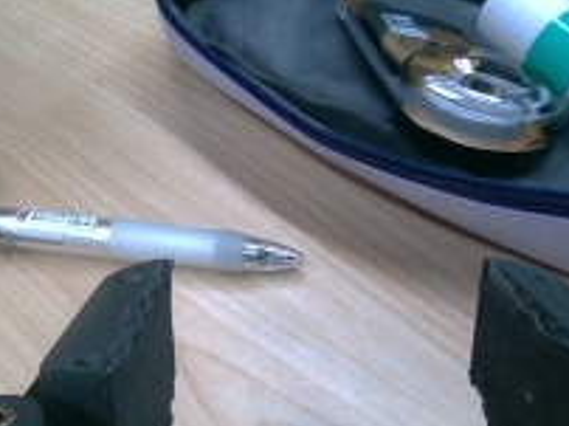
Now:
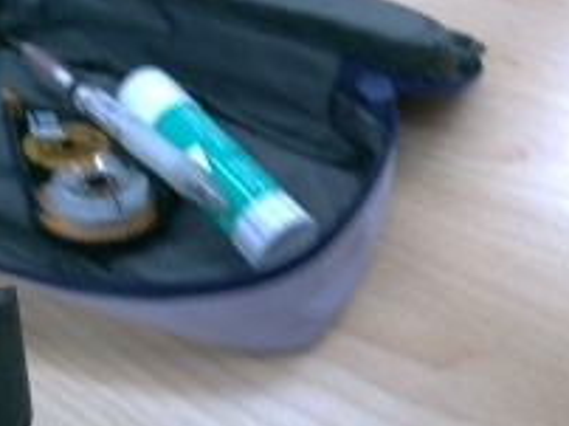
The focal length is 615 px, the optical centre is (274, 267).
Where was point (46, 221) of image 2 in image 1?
[417, 120]
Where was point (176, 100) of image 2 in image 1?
[568, 9]
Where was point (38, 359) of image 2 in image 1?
[399, 287]
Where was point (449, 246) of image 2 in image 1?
out of view
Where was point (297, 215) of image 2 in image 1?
out of view
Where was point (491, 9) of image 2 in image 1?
out of view
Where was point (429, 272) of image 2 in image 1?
out of view
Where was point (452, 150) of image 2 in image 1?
out of view
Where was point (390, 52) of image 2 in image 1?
out of view
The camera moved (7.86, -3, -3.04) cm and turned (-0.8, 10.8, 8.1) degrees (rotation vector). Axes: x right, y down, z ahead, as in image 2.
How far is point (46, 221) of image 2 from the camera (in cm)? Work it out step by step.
In image 1: (417, 120)
Lens distortion: small
With the camera's turn undone = (417, 120) rotated by (0.8, -10.8, -8.1) degrees = (277, 104)
Disparity in x = 277 - 46 = 231 px
Pixels from centre = 277 - 274 = 3 px
Depth = (focal length * move right - pixels from centre * move ahead) / disparity = (615 * 7.86 - 3 * (-3.04)) / 231 = (4833.9 - (-9.12)) / 231 = 4843.02 / 231 = 21.0 cm
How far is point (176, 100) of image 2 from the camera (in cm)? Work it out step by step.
In image 1: (568, 9)
Lens distortion: small
With the camera's turn undone = (568, 9) rotated by (0.8, -10.8, -8.1) degrees = (401, -14)
Disparity in x = 401 - 176 = 225 px
Pixels from centre = 401 - 274 = 127 px
Depth = (focal length * move right - pixels from centre * move ahead) / disparity = (615 * 7.86 - 127 * (-3.04)) / 225 = (4833.9 - (-386.08)) / 225 = 5219.98 / 225 = 23.2 cm
